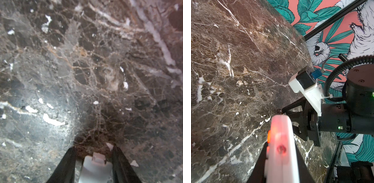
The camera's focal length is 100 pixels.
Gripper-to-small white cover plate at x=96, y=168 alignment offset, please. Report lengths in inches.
right 0.2, down 0.3

